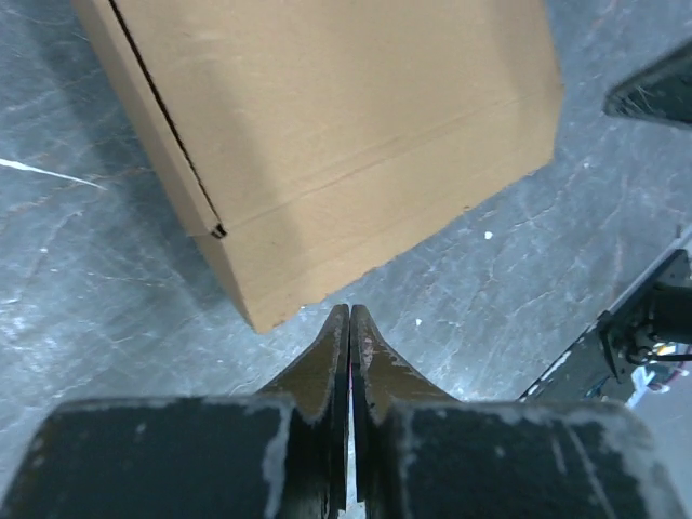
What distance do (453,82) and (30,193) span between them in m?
0.221

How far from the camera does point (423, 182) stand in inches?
9.40

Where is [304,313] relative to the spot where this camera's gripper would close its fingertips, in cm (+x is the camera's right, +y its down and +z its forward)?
(-2.8, 1.5, 11.6)

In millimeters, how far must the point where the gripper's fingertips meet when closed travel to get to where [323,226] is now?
67

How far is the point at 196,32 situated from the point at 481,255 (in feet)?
0.853

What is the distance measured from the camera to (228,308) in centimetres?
24.0

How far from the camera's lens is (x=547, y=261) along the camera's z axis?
390 millimetres

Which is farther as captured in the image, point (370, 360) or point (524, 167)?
point (524, 167)

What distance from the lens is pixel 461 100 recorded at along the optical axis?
0.243 metres

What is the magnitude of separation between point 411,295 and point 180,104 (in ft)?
0.660

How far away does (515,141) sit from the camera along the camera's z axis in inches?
11.04

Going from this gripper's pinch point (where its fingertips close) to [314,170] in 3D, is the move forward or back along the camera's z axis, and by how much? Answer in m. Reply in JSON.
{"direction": "forward", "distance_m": 0.046}

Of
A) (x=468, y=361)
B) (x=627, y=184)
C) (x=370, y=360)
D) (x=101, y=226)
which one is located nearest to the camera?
(x=370, y=360)

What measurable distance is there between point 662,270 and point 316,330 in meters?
0.451

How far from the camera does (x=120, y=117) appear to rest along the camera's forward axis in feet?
0.683

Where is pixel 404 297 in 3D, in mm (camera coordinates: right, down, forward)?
(38, 28, 304)

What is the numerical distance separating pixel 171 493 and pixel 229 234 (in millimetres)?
155

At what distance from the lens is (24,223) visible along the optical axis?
0.623ft

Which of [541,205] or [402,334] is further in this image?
[541,205]

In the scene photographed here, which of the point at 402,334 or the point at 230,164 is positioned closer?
the point at 230,164

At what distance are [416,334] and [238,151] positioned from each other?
194 mm

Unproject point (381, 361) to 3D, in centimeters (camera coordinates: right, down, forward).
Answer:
(0.6, 2.3, 9.3)

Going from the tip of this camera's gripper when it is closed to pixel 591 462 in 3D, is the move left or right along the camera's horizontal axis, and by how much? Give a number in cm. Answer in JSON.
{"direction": "right", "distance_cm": 2.0}

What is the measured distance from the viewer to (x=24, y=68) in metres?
0.188

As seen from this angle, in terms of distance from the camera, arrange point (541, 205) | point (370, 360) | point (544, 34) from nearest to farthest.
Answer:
point (370, 360) < point (544, 34) < point (541, 205)

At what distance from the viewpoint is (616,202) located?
1.473ft

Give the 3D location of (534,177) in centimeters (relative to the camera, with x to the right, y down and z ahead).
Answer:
(16.3, -7.3, 37.6)
